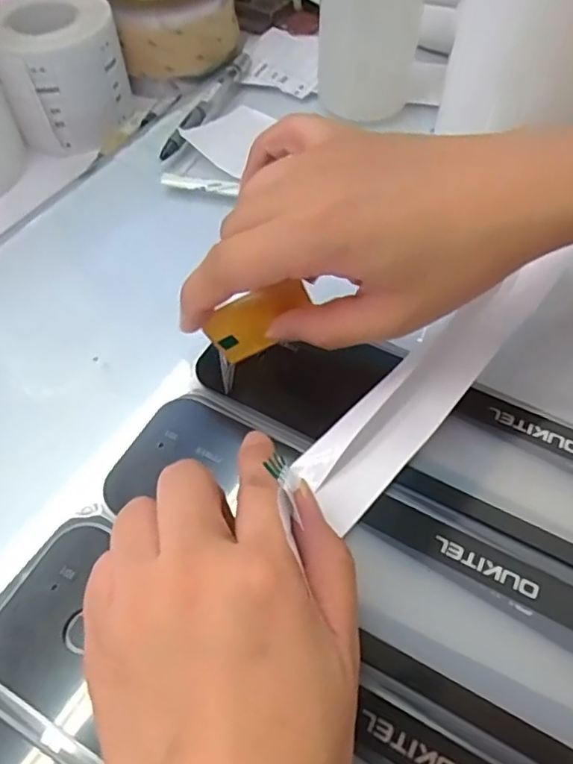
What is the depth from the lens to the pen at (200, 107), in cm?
43.3
